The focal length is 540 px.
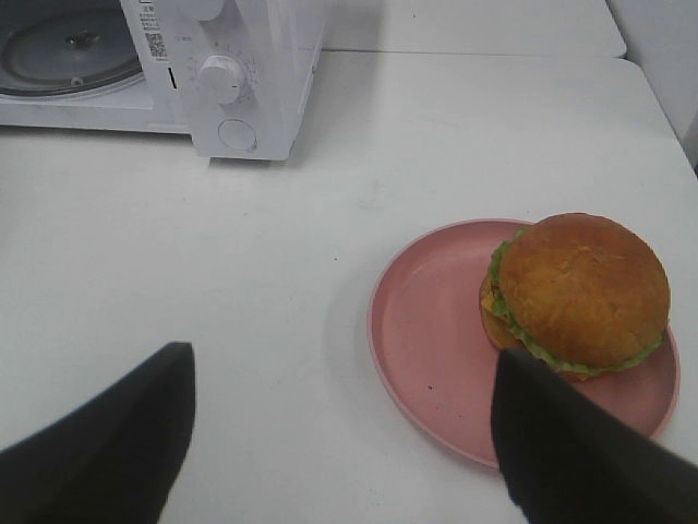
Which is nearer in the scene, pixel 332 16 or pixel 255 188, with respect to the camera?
pixel 255 188

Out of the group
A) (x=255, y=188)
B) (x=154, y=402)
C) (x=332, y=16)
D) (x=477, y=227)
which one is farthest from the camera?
(x=332, y=16)

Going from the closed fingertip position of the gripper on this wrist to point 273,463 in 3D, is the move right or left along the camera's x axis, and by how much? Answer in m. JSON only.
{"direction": "left", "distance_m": 0.049}

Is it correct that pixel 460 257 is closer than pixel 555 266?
No

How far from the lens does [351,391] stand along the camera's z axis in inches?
14.96

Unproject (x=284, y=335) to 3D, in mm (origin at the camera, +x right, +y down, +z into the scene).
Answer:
(-49, 71, 413)

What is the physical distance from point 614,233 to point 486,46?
46.0 cm

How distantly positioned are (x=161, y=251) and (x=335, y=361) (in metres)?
0.190

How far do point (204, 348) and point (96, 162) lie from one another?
26.8 cm

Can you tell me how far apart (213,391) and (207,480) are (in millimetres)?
61

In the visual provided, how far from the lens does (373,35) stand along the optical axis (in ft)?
2.350

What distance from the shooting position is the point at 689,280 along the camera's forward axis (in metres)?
0.434

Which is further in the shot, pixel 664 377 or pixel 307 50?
pixel 307 50

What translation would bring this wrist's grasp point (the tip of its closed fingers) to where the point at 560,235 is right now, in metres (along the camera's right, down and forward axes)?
(0.117, -0.035, 0.185)

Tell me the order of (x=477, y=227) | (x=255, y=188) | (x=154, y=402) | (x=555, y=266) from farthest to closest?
1. (x=255, y=188)
2. (x=477, y=227)
3. (x=555, y=266)
4. (x=154, y=402)

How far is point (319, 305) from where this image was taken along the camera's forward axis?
1.414 feet

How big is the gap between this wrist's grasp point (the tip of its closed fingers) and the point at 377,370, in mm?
244

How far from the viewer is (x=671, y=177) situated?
1.695ft

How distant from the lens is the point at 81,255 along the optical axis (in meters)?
0.476

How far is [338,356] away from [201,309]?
118mm

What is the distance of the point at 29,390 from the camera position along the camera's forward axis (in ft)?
1.283

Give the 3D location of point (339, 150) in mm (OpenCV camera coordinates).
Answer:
(-10, -95, 561)

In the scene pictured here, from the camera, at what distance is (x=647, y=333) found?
28.2cm

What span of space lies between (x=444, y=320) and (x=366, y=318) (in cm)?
6.3

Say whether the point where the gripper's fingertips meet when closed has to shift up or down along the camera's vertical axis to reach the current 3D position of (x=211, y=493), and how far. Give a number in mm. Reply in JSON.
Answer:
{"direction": "down", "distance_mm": 123}

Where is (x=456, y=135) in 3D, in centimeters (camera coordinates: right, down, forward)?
(11.2, -11.1, 57.0)

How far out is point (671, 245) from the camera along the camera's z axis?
0.460 m
